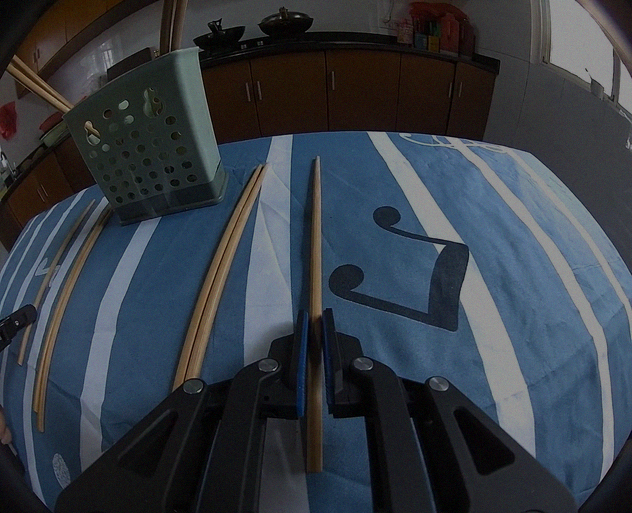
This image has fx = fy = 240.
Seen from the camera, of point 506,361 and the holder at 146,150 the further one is the holder at 146,150.
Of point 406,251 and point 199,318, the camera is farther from point 406,251.
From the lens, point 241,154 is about 28.1 cm away.
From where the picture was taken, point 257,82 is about 100.5 cm away.
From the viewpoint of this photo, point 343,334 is 9.8 cm away.
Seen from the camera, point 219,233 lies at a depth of 18.8 cm.
